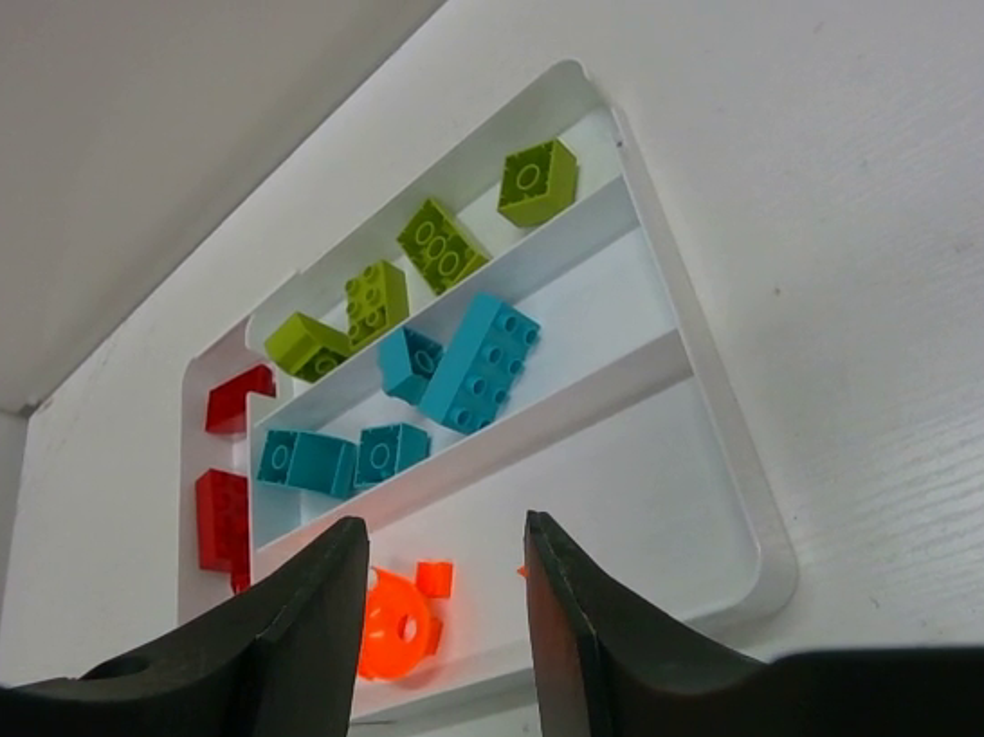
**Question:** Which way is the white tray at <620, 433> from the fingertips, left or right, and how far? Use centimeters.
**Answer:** Best guess: 7 centimeters to the right.

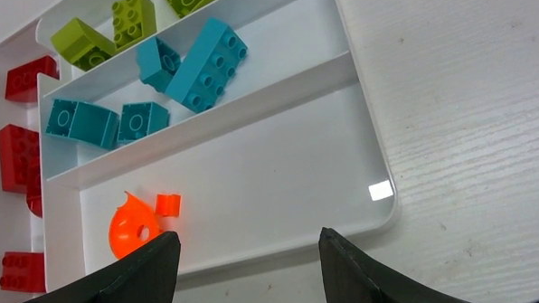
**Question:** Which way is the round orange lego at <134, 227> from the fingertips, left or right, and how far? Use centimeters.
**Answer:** Best guess: 9 centimeters to the left.

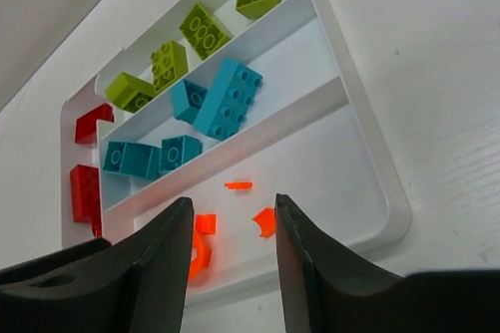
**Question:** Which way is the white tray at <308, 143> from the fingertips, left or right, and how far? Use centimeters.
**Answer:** Best guess: 5 centimeters to the right.

